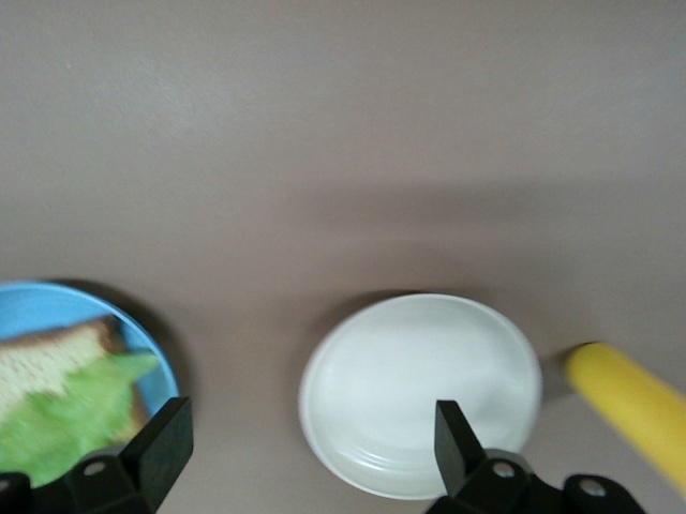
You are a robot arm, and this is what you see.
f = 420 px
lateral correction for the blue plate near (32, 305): left
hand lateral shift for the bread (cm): left by 22.9
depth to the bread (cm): 32.1
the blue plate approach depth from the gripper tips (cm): 15.5
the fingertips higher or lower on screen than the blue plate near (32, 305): lower
